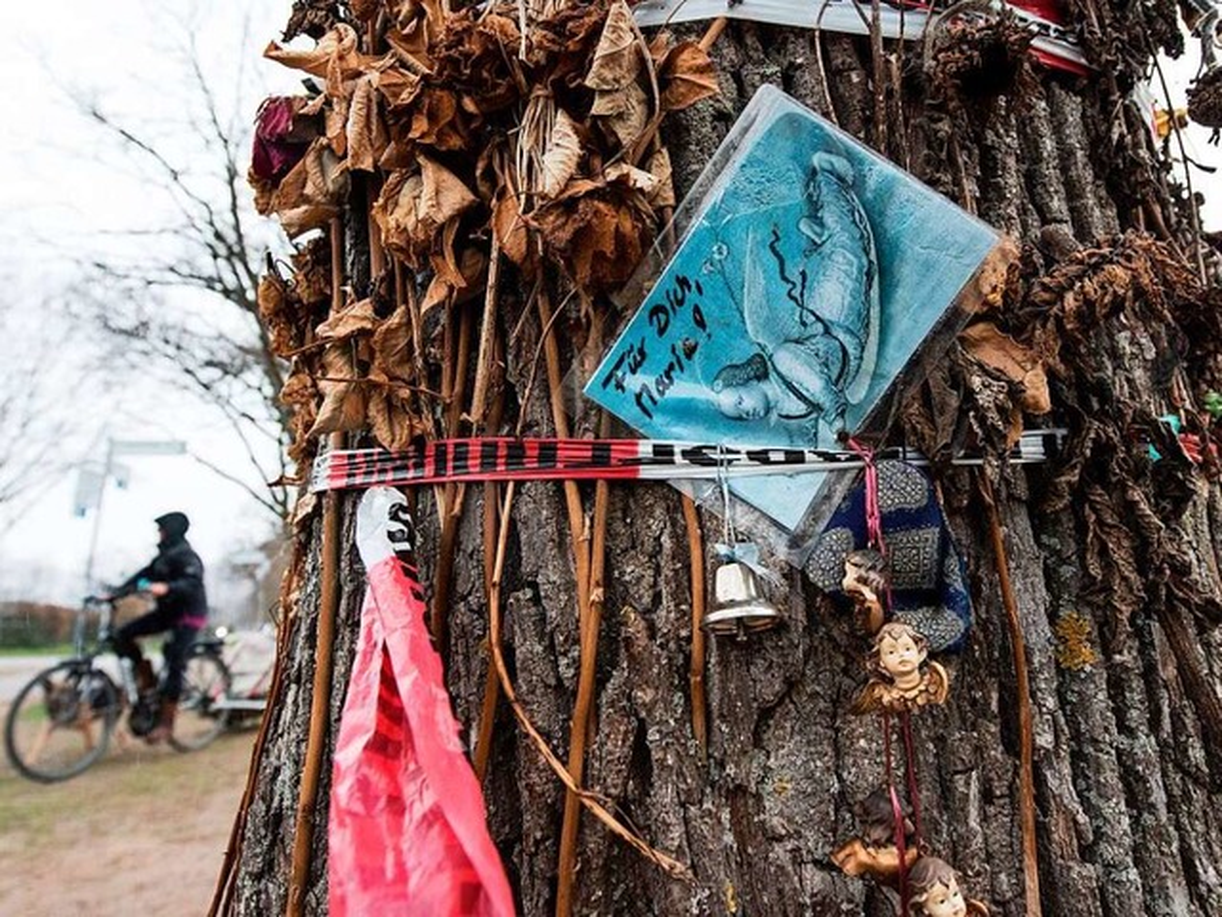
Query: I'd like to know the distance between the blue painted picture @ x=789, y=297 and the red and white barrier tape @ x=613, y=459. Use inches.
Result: 5in
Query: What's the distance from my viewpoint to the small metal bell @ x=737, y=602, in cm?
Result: 60cm
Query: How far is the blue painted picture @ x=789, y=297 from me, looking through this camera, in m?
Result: 0.66m
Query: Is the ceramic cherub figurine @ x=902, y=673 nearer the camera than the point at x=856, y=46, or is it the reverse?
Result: the ceramic cherub figurine @ x=902, y=673
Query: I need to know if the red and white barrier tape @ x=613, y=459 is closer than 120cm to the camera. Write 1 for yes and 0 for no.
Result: 1
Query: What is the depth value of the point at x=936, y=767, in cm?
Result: 63cm
